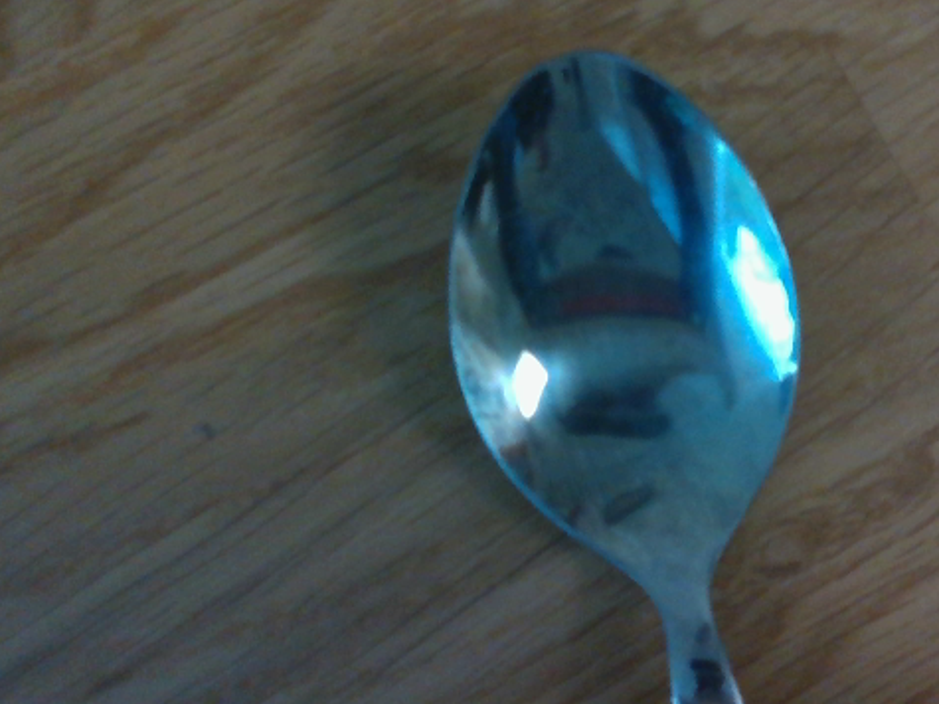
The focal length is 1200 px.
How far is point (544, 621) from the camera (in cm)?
15.3
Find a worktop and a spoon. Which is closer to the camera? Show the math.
Worktop: pixel (165, 434), depth ≈ 15.8 cm
Spoon: pixel (619, 337), depth ≈ 13.5 cm
Compare the depths: 13.5 < 15.8
Closer: spoon
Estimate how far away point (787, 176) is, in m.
0.161
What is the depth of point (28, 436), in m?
0.158
